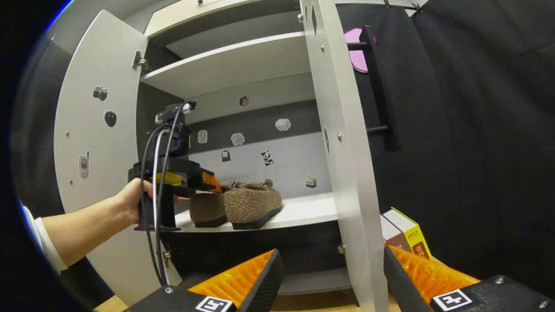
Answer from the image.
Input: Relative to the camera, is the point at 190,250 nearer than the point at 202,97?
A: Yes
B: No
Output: A
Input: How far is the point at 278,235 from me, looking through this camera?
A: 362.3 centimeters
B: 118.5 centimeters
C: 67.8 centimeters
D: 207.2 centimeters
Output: C
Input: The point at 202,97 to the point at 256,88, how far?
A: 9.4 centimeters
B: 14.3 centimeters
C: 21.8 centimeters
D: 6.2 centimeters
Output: C
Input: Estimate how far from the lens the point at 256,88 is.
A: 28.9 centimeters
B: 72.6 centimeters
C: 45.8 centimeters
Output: B
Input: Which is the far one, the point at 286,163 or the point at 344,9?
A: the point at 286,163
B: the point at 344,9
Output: B
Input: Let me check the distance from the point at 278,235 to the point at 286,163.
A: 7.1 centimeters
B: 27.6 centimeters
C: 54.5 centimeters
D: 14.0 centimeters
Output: B
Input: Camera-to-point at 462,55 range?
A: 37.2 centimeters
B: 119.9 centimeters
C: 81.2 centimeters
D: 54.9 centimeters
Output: D
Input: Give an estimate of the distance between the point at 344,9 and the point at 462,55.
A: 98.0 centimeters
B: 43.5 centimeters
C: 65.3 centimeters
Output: C
